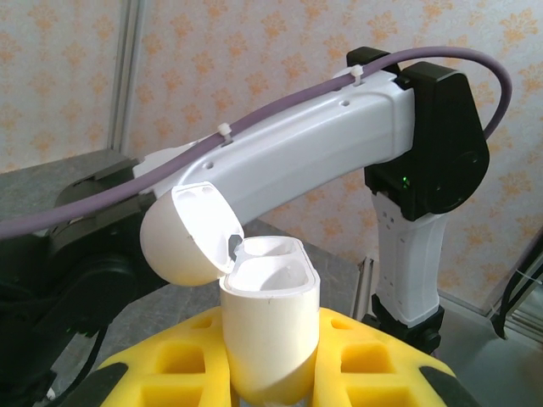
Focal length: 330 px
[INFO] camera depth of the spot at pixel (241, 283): 7cm
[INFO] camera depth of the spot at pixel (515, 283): 68cm
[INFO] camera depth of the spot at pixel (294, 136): 19cm
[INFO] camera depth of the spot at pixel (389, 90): 21cm
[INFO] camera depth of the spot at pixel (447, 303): 72cm
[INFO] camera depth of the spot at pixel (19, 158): 69cm
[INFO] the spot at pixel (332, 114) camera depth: 20cm
